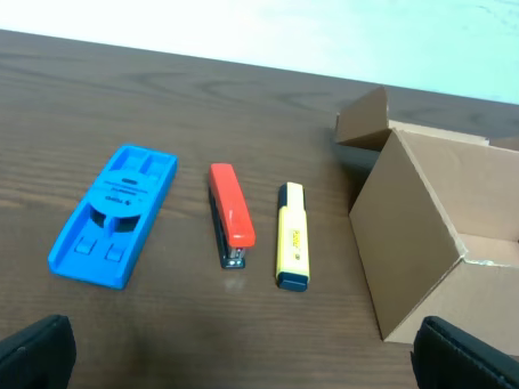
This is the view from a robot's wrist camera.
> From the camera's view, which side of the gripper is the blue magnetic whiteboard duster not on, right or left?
right
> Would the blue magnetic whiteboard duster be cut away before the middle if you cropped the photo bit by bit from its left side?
yes
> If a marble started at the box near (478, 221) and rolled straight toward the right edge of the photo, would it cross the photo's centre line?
no
